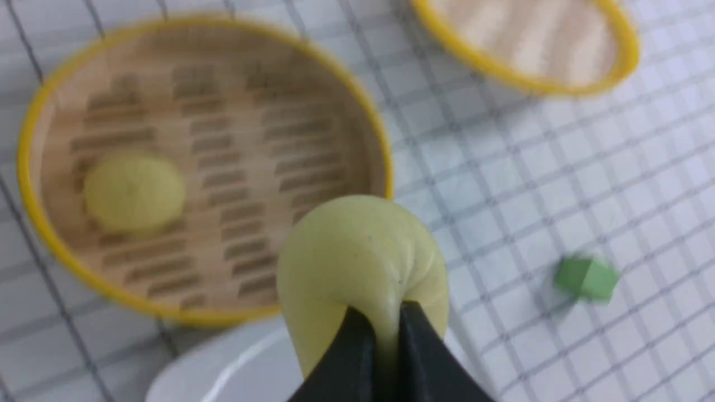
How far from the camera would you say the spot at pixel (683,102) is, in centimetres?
55.3
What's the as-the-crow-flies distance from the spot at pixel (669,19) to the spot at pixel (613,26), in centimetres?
19.6
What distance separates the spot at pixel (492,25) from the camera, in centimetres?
40.9
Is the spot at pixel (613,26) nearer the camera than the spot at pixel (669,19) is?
yep
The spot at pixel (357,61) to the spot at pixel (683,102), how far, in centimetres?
37.9
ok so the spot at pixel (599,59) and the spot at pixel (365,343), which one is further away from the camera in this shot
spot at pixel (599,59)
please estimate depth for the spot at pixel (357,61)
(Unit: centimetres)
42.2
